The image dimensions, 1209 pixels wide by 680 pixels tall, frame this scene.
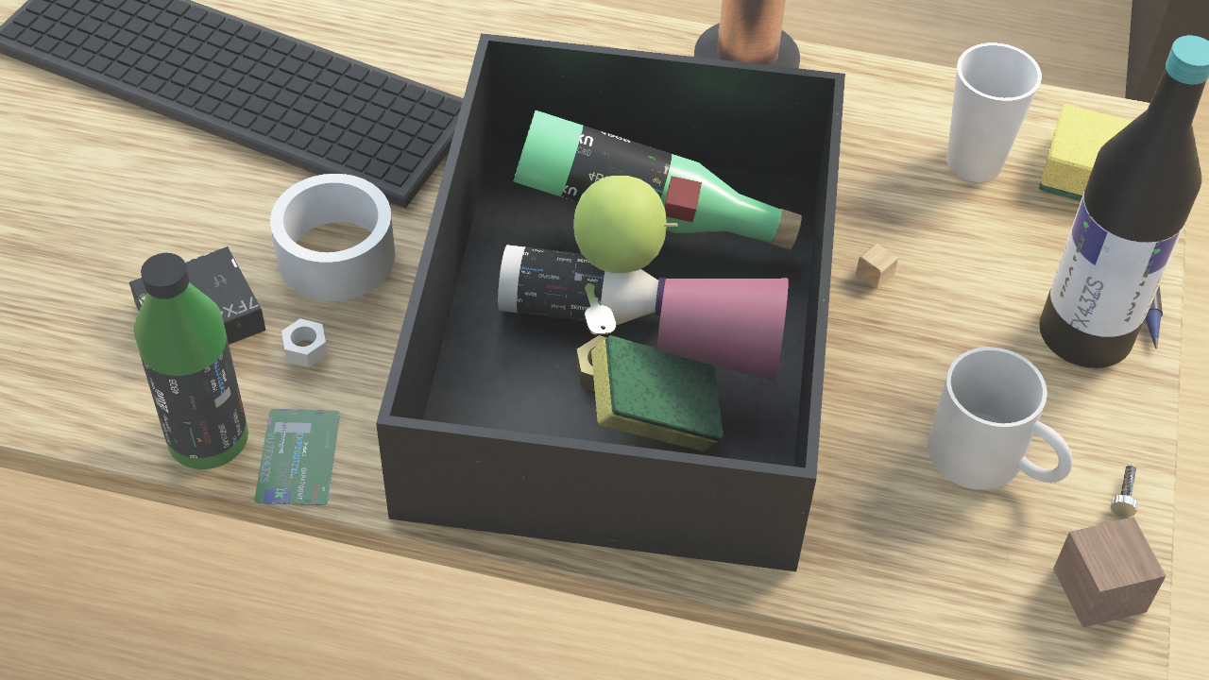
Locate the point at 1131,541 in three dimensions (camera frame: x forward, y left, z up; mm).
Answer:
(1220, -370, -142)

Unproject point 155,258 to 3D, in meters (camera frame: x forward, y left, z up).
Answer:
(1.172, 0.303, 0.055)

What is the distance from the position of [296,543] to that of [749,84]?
99.9 cm

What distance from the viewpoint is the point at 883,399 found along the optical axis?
1.355 m

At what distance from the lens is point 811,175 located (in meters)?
1.494

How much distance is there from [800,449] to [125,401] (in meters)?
0.517

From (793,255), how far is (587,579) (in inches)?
13.89

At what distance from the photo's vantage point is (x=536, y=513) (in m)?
1.242

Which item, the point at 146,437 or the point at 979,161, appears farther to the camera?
the point at 979,161

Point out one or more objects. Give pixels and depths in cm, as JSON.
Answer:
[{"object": "key", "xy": [598, 314], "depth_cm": 134.0}, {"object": "nut", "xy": [304, 333], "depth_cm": 137.1}]

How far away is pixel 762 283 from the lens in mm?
1287

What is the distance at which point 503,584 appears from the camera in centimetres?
212.5

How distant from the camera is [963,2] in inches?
111.08

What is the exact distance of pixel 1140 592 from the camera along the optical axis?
3.981 feet

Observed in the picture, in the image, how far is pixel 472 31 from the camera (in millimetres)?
1608

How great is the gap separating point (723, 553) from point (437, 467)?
0.215 meters

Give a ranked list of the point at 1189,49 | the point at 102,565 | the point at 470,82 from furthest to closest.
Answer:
the point at 102,565, the point at 470,82, the point at 1189,49

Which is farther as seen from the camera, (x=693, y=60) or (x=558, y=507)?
(x=693, y=60)
